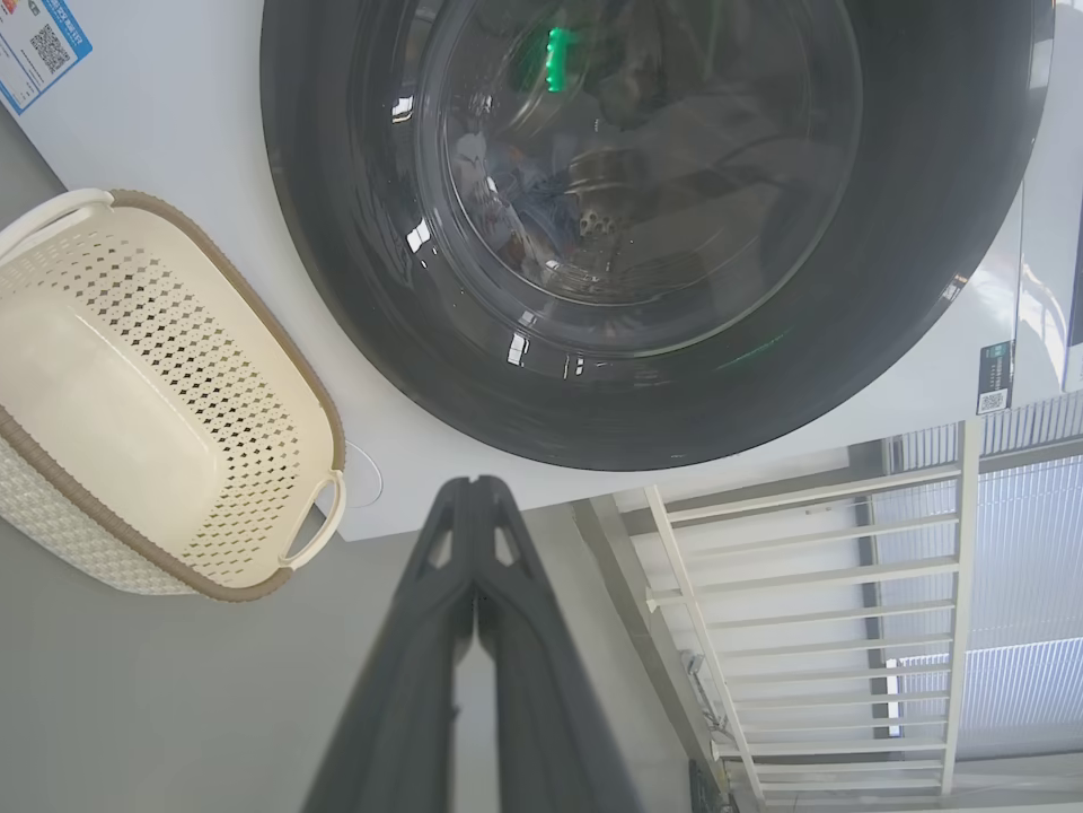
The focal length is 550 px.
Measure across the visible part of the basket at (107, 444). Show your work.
Actual size ≈ 24.1 cm
Edges: (25, 533), (251, 292)
Apparent size = sqrt((251 - 25)^2 + (533 - 292)^2) = 330 px
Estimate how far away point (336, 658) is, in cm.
63.5
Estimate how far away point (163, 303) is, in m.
0.476
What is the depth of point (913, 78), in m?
0.308
